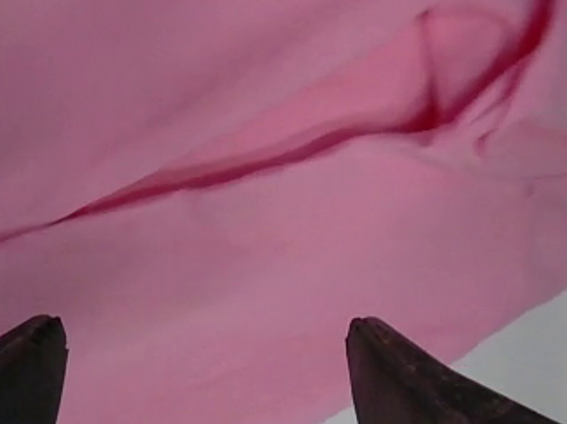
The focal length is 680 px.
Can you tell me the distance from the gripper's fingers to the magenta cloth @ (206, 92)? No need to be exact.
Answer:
~0.08 m
